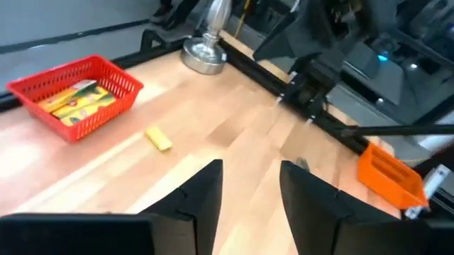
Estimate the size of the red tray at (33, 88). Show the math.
Real size: about 15.2 cm
Opposite edges: (36, 116), (116, 66)
Size in pixels = sqrt((116 - 36)^2 + (116 - 66)^2) = 94 px
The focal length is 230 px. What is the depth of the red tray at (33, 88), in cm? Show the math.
Distance from the camera = focal length * real size / size in pixels = 230 * 15.2 / 94 = 37.2 cm
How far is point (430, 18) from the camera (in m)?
2.792
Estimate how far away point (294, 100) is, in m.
0.683
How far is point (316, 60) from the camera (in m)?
0.587
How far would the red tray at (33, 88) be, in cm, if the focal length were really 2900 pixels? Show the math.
Distance from the camera = focal length * real size / size in pixels = 2900 * 15.2 / 94 = 468.9 cm
